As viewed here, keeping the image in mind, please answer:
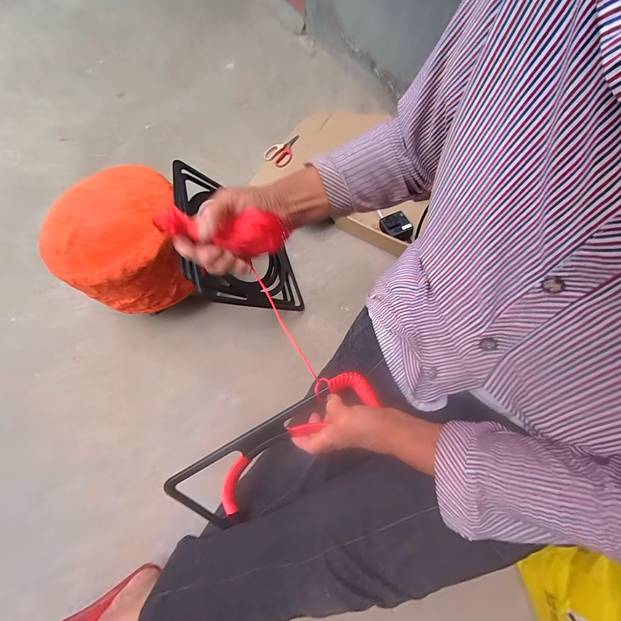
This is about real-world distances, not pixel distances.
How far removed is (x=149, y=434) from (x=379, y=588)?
62.9 cm

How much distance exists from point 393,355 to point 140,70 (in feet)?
4.531

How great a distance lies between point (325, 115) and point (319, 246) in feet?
1.669

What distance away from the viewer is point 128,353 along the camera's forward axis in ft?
2.721

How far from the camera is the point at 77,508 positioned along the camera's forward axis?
27.86 inches

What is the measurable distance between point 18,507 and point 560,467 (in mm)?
1050

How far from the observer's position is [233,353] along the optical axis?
0.806 meters

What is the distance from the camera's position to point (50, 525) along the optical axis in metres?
0.697

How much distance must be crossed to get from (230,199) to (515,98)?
1.040 feet

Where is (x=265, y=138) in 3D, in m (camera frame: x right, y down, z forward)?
(-0.155, -0.598, 1.063)

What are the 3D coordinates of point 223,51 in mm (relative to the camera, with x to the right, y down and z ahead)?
(-332, -991, 1169)

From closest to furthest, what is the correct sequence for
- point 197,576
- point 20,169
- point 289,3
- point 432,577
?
point 432,577
point 197,576
point 20,169
point 289,3

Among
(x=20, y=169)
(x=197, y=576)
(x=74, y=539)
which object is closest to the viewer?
(x=197, y=576)

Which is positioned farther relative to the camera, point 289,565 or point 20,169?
point 20,169

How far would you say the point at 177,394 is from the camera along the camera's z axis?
2.590ft

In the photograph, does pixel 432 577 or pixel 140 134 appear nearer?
pixel 432 577

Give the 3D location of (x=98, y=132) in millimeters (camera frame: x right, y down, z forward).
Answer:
(-711, -595, 1022)

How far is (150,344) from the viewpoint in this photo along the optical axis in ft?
2.745

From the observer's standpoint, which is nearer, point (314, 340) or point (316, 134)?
point (314, 340)

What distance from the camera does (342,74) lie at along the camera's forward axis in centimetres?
103.4

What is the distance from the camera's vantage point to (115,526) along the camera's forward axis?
69.3 centimetres

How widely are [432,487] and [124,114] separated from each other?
1.392m

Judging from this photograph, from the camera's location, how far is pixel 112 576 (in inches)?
25.89
